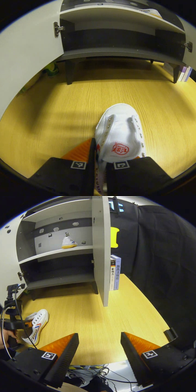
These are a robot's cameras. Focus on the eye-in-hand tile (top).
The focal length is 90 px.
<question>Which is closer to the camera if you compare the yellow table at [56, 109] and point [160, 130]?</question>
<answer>point [160, 130]</answer>
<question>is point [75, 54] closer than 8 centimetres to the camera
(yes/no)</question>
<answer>no</answer>
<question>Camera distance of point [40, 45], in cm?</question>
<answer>11.1 centimetres</answer>
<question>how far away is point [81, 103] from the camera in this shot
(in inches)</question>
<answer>9.1 inches</answer>
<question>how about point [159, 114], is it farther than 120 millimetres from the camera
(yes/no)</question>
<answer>yes</answer>
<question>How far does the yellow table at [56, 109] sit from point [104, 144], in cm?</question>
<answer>17.3 centimetres</answer>
